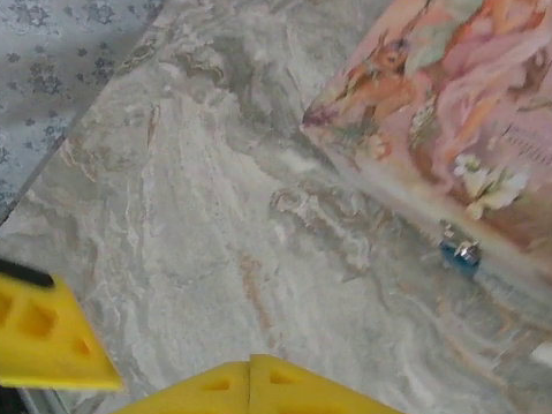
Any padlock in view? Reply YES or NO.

YES

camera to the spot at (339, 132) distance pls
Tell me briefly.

In this image, the depth of the spot at (339, 132) is roughly 284 millimeters.

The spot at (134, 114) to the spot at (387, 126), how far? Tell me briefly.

Measured point to point, the spot at (134, 114) and the spot at (387, 126) are 332 millimeters apart.

